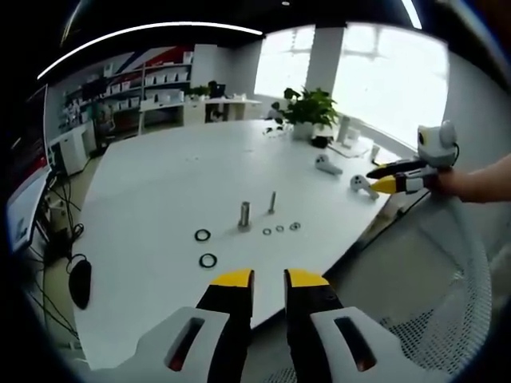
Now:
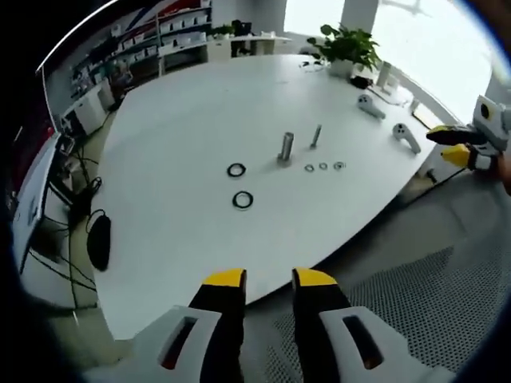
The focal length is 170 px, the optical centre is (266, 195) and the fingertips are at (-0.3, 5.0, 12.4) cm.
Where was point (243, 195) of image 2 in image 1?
[208, 257]
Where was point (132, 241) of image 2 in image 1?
[110, 287]
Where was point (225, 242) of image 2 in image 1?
[193, 296]
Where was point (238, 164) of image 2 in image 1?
[204, 230]
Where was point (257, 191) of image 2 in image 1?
[220, 254]
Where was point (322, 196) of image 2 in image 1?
[279, 255]
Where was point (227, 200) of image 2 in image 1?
[194, 261]
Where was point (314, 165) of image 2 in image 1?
[272, 228]
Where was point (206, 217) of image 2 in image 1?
[176, 274]
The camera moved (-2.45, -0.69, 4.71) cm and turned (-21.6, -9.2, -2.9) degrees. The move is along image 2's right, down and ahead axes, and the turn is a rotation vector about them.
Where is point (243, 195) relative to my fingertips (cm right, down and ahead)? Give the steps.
In image 1: (208, 257)
Lens distortion: small
Corrected for the turn = (208, 257) rotated by (21.6, 9.2, 2.9) degrees = (239, 187)
Parallax in y = 187 - 195 = -8 px, too small to triangulate
Depth by eye ~ 29.5 cm
Right of the camera = (x - centre x) * depth / focal length = (243 - 266) * 29.5 / 170 = -4.0 cm
Down from the camera = (y - centre y) * depth / focal length = (195 - 195) * 29.5 / 170 = 0.0 cm
From the fingertips = (right, down, depth) - fingertips = (-4.0, 0.0, 29.5) - (-0.3, 5.0, 12.4) = (-3.7, -5.0, 17.1) cm
Between the fingers? no
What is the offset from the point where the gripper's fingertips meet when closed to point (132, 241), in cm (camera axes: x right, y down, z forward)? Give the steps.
In image 1: (110, 287)
Lens distortion: too large to triangulate
Depth by eye ~ 23.2 cm
Right of the camera ~ -24.7 cm
Down from the camera ~ 8.5 cm
From the fingertips = (right, down, depth) - fingertips = (-24.7, 8.5, 23.2) - (-0.3, 5.0, 12.4) = (-24.4, 3.5, 10.8) cm
Between the fingers? no
